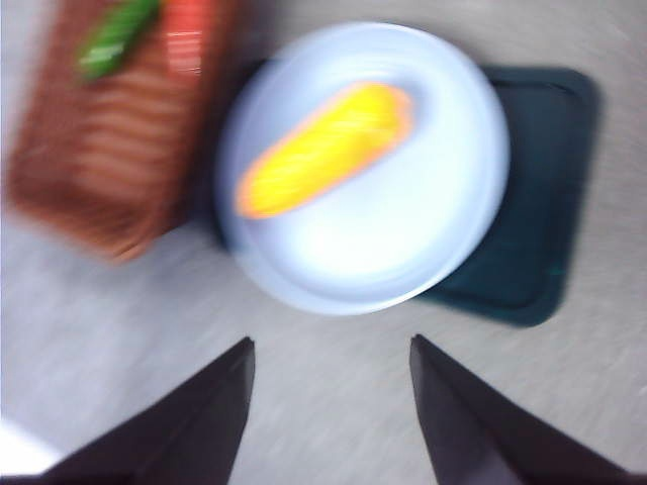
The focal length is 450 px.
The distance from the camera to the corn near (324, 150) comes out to 302 mm.
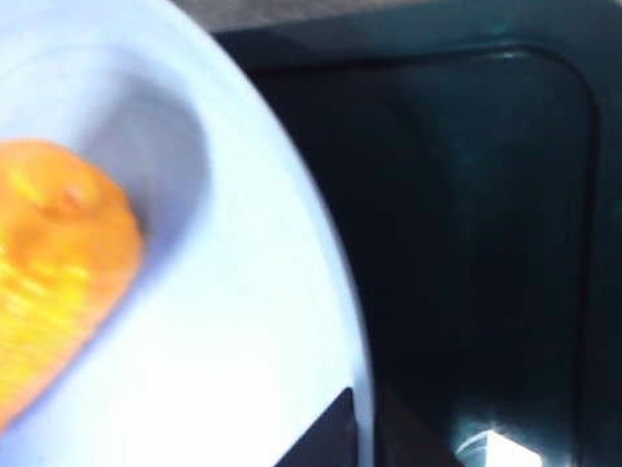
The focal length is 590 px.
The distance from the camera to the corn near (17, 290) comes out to 135 mm.
